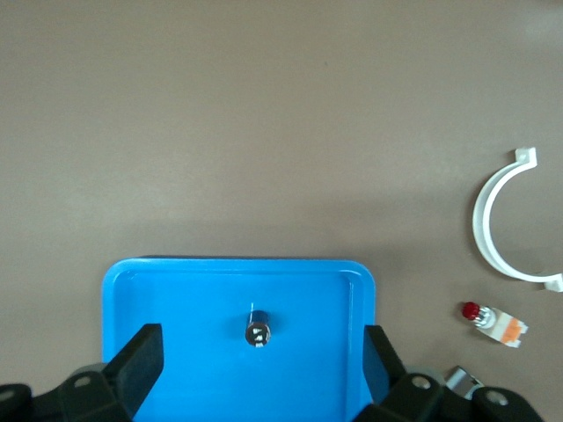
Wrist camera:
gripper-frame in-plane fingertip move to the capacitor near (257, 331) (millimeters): 22 left, 94 down
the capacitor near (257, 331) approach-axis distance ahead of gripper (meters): 0.23
